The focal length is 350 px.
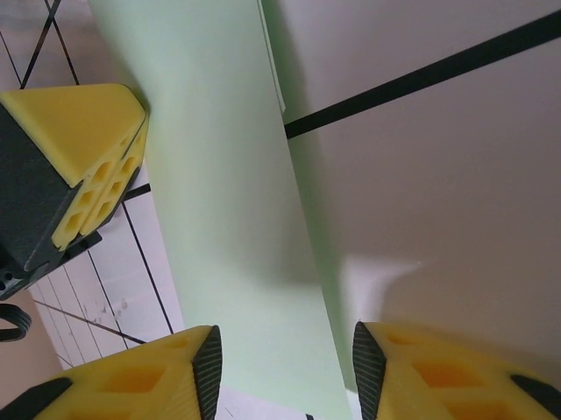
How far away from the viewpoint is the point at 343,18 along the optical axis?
7.7cm

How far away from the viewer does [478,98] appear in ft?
0.21

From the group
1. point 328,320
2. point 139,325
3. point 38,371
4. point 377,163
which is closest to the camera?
point 377,163

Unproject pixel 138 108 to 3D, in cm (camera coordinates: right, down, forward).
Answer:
(-5.4, -4.0, 13.0)

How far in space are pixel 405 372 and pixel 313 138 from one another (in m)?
0.06

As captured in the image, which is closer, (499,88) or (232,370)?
(499,88)

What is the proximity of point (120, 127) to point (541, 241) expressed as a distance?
0.13m

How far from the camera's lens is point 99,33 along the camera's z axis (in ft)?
0.49

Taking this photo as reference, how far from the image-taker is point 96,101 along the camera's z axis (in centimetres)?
12.0

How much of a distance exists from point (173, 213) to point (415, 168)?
112mm

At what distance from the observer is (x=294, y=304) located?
11.9cm

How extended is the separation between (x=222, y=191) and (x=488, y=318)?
9.0cm

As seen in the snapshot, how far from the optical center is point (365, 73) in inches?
3.06

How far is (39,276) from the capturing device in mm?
132

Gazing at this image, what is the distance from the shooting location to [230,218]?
0.13 m

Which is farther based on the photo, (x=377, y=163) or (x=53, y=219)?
(x=53, y=219)

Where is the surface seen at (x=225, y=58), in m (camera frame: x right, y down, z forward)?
(-0.017, -0.048, 0.105)
